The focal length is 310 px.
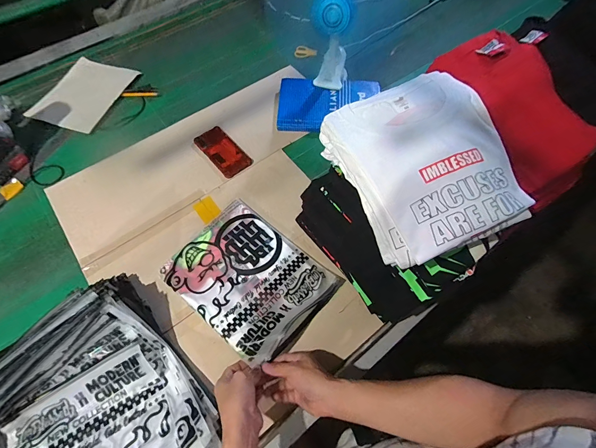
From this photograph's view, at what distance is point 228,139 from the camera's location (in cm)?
83.0

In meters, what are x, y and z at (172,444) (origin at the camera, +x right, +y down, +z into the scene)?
(-0.195, 0.342, 0.484)

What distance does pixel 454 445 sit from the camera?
41.1cm

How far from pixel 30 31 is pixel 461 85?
1989 mm

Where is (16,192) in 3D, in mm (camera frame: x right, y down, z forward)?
(-693, -78, 766)

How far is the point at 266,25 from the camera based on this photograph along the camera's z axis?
3.497 feet

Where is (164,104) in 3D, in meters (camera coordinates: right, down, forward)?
(-0.385, -0.344, 0.897)

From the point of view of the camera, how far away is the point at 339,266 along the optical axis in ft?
2.137

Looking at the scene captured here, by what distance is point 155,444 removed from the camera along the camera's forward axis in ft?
1.612

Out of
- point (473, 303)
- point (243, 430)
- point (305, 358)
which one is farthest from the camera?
point (473, 303)

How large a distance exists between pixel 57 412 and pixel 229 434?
0.333 m

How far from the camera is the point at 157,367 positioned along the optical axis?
55.6 centimetres

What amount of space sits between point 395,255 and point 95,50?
1170 mm

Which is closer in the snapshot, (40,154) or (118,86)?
(40,154)

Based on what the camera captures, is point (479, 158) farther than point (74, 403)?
No

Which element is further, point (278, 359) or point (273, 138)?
point (273, 138)

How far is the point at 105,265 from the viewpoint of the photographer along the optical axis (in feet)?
2.253

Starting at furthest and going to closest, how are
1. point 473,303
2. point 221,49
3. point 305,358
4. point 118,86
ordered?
1. point 473,303
2. point 221,49
3. point 118,86
4. point 305,358

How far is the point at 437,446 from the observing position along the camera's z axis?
421 mm

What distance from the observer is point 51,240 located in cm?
71.0

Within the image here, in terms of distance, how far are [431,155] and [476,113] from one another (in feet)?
0.370

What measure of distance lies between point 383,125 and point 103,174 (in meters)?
0.694

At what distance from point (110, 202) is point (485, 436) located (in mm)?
838
